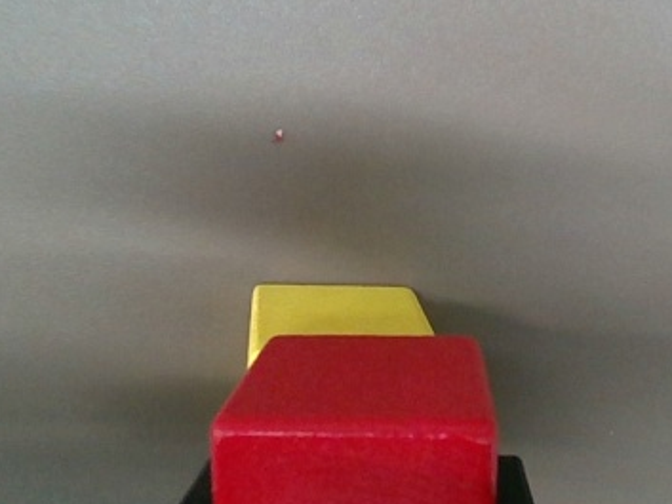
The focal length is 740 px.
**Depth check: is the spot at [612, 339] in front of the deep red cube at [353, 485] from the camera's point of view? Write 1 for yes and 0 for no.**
0

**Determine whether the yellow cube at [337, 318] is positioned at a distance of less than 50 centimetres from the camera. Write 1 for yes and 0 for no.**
1

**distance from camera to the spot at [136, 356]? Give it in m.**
0.235 metres

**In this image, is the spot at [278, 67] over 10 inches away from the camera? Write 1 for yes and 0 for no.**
0

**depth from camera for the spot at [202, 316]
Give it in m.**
0.232 metres

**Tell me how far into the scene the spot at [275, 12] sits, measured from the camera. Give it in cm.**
20.4 centimetres

